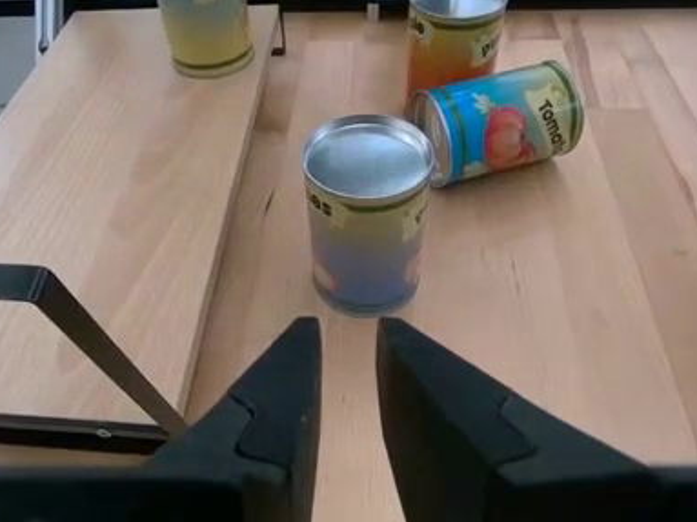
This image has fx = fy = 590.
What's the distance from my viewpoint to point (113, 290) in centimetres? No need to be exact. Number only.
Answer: 32
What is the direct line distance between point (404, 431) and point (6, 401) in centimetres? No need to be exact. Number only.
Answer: 26
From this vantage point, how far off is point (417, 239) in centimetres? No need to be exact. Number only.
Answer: 33
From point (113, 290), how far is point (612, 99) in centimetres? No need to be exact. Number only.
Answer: 41
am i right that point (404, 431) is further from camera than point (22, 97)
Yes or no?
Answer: no
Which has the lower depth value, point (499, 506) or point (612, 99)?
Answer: point (499, 506)
